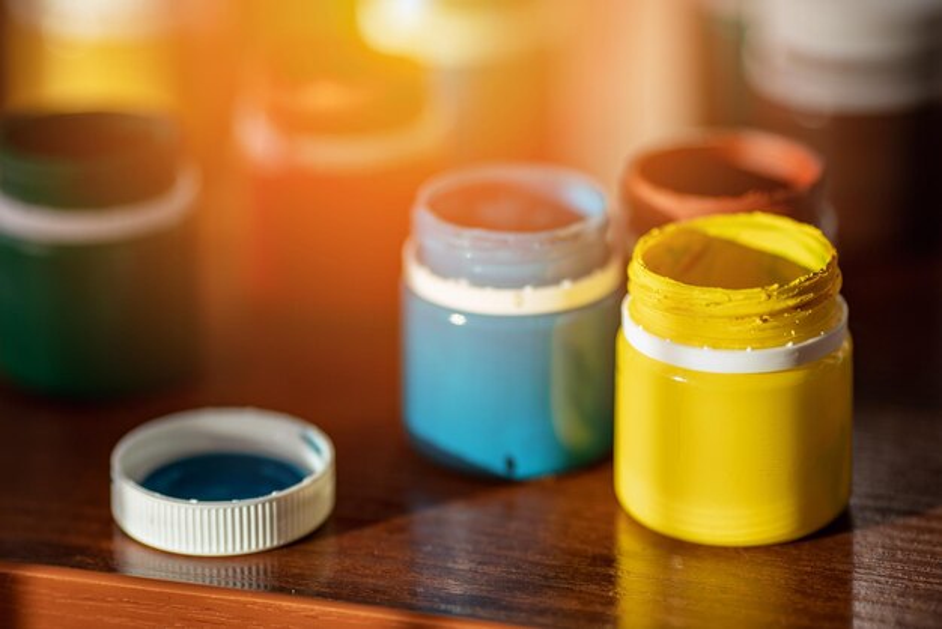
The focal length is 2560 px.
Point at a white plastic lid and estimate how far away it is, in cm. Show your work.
Position in the image: (221, 513)
Edge pixels: (112, 488), (333, 476)
Size in pixels = sqrt((333 - 112)^2 + (488 - 476)^2) = 221 px
True size: about 3.5 cm
Distance = focal length * true size / size in pixels = 2560 * 3.5 / 221 = 40.5 cm
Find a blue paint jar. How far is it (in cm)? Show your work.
Position in the image: (510, 321)
Edge pixels: (510, 164), (510, 477)
Size in pixels = 477 - 164 = 313 px
True size: about 5.2 cm
Distance = focal length * true size / size in pixels = 2560 * 5.2 / 313 = 42.5 cm
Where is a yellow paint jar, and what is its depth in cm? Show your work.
Position in the image: (735, 381)
Edge pixels: (732, 543), (735, 215)
Size in pixels = sqrt((735 - 732)^2 + (543 - 215)^2) = 328 px
True size: about 5.1 cm
Distance = focal length * true size / size in pixels = 2560 * 5.1 / 328 = 39.8 cm
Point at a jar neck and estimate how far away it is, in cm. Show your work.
Position in the image: (735, 282)
Edge pixels: (629, 282), (840, 283)
Size in pixels = sqrt((840 - 629)^2 + (283 - 282)^2) = 211 px
True size: about 3.3 cm
Distance = focal length * true size / size in pixels = 2560 * 3.3 / 211 = 40.0 cm
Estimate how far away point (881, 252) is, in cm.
50.1
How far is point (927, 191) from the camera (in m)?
0.50
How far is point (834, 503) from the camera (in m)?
0.41
